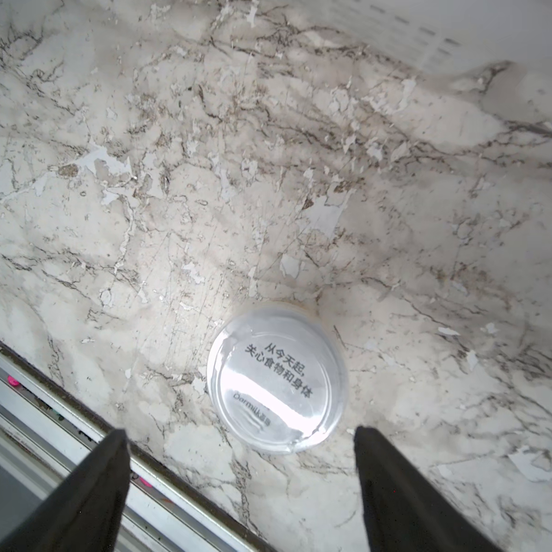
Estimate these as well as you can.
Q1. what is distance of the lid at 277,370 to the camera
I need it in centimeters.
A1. 15.6 centimeters.

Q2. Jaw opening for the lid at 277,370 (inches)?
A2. 2.7 inches.

